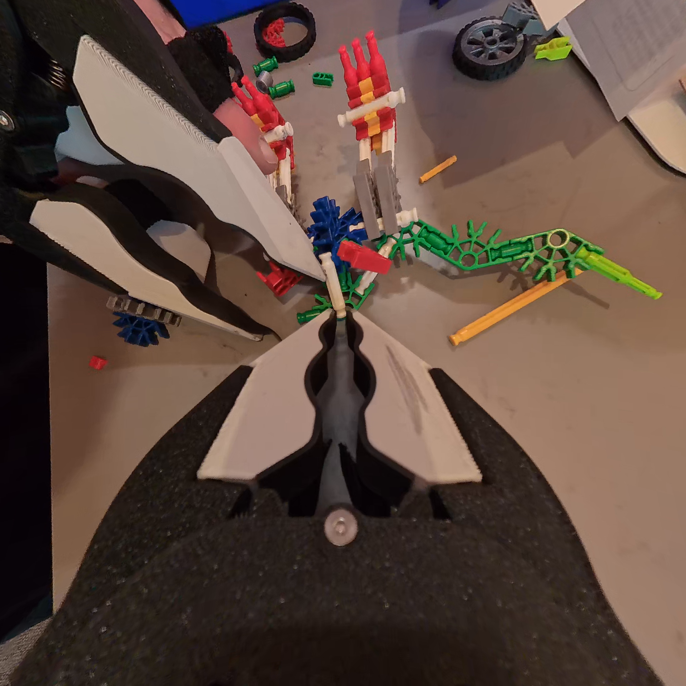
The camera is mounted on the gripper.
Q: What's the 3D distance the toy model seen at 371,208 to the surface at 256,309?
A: 8.4 centimetres
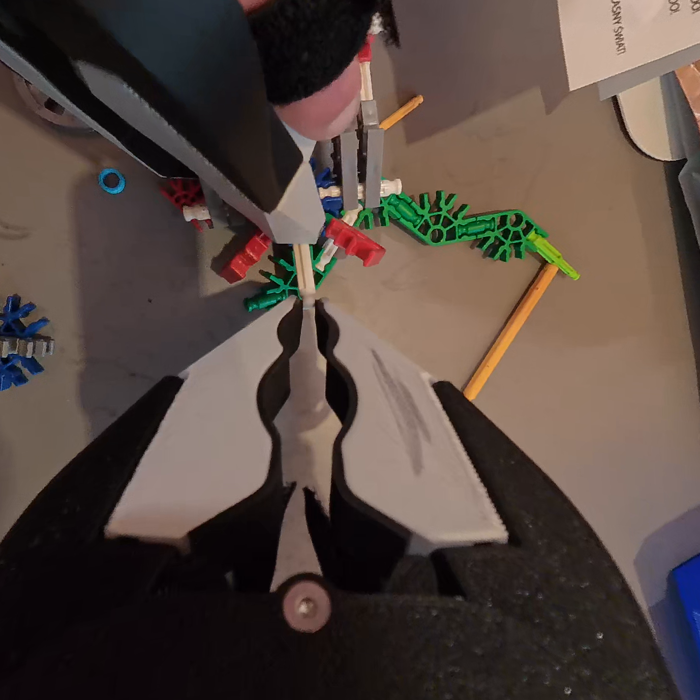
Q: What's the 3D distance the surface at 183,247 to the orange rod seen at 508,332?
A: 15.8 centimetres
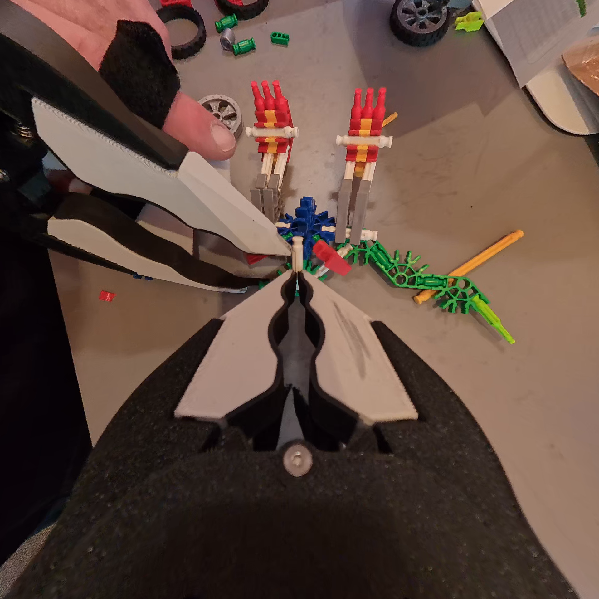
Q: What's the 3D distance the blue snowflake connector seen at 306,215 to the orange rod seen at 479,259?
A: 11.9 centimetres
